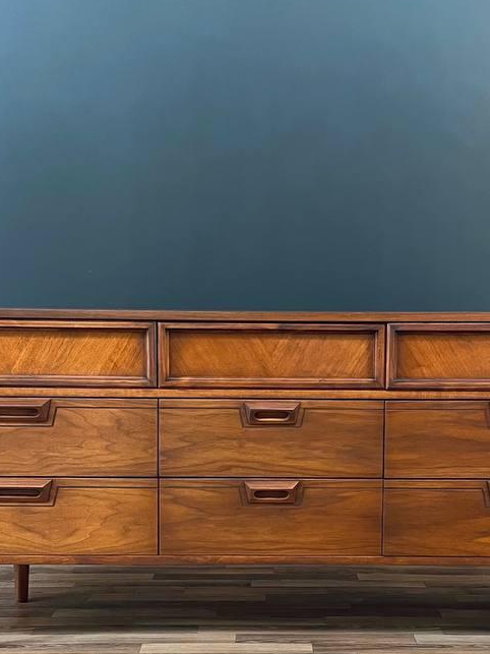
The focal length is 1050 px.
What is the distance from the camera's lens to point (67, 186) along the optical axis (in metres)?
3.06

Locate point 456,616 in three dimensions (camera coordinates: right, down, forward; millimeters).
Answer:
(467, 638, 2245)

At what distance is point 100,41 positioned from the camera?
305cm

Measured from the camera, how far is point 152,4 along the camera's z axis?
9.98 ft

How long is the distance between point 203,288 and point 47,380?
111cm

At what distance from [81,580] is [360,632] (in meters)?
0.75

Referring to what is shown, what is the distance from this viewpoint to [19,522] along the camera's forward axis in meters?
1.99

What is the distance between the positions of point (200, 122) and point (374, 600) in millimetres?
1449

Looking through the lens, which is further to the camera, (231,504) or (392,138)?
(392,138)

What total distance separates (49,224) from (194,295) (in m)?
0.46

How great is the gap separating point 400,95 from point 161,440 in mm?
1482

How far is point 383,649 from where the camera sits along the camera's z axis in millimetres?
2036

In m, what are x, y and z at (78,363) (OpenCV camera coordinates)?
(-0.31, 0.07, 2.00)

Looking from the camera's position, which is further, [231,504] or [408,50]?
[408,50]

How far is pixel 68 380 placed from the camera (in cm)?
199

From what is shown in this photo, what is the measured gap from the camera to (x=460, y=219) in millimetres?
3036

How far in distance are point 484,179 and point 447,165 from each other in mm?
114

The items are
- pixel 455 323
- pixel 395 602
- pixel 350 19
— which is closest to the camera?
pixel 455 323

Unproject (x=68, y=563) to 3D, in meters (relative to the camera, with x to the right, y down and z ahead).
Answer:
(-0.34, 0.45, 1.98)

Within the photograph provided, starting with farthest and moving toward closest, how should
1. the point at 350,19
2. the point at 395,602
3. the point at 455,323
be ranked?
the point at 350,19
the point at 395,602
the point at 455,323

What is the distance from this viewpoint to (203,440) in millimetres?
1994

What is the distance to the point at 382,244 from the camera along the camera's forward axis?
3.03 m
